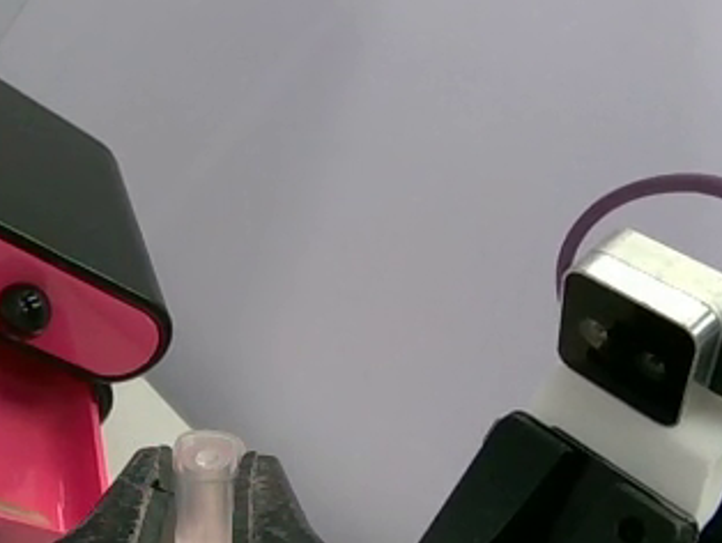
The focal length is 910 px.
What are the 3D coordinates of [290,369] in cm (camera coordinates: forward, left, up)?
(86.1, 6.7, -9.4)

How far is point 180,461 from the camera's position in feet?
0.424

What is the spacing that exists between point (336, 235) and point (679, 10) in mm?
326

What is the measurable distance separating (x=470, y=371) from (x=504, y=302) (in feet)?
0.225

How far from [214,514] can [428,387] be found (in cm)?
71.4

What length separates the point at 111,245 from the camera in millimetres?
514

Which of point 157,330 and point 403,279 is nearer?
point 157,330

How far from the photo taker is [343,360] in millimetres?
849

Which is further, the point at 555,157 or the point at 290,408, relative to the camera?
the point at 290,408

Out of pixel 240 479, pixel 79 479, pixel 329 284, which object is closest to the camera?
pixel 240 479

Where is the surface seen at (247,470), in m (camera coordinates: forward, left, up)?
(0.128, 0.016, -0.029)

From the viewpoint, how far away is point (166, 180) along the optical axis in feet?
2.865

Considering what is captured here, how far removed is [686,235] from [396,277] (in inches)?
9.40

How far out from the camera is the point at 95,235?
0.508 metres

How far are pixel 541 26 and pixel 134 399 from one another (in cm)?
46.6

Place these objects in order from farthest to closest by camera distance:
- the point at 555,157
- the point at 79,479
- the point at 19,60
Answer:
the point at 19,60 → the point at 555,157 → the point at 79,479

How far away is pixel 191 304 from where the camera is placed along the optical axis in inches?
34.56

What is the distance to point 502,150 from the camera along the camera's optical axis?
0.803 meters

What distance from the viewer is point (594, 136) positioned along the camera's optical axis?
2.573 ft

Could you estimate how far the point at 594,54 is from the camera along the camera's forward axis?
2.556 ft

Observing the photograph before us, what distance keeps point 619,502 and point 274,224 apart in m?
0.641

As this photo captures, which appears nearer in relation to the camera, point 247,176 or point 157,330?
point 157,330

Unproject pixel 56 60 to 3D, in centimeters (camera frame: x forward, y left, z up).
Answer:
(89.0, 30.2, 20.9)
